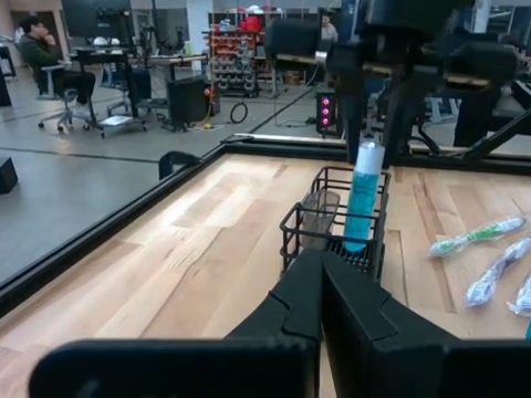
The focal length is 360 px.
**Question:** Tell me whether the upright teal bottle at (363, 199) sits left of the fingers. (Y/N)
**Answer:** N.

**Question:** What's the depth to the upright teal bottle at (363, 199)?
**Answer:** 316 mm.

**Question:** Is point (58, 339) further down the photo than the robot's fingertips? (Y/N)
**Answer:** Y.

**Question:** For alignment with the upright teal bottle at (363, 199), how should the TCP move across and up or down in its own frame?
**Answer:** Right by 57 mm, down by 49 mm.

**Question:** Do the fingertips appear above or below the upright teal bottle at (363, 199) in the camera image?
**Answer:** Below.

